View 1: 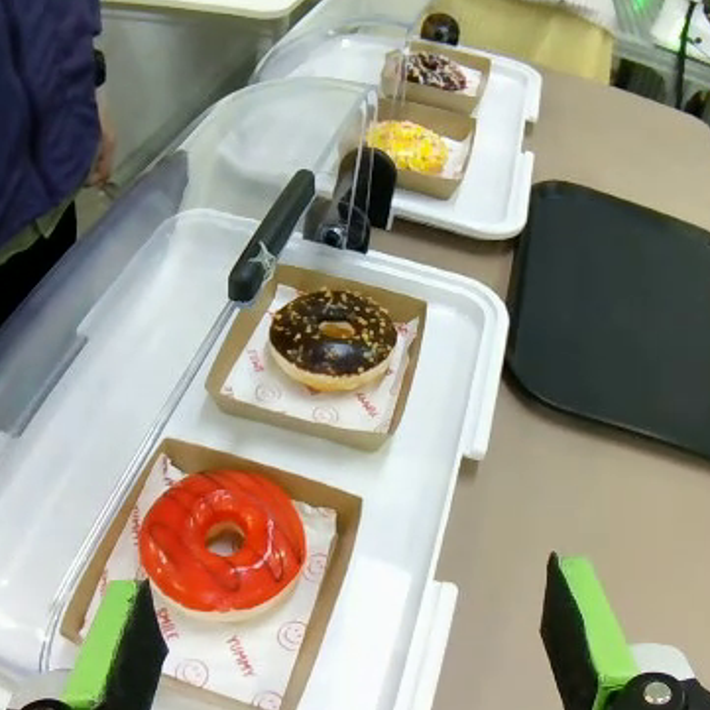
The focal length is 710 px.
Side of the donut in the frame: left.
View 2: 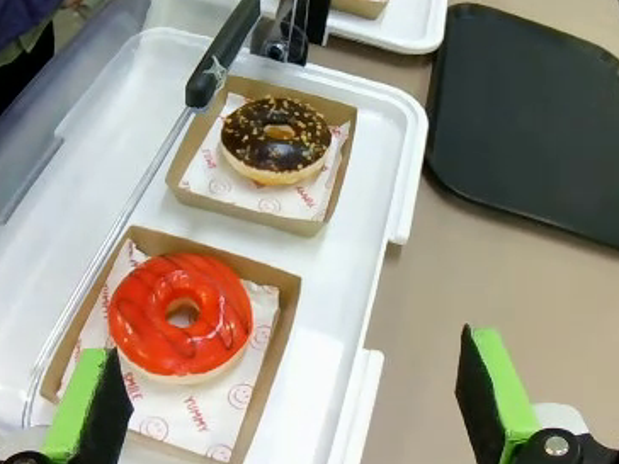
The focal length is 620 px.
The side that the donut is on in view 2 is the left.
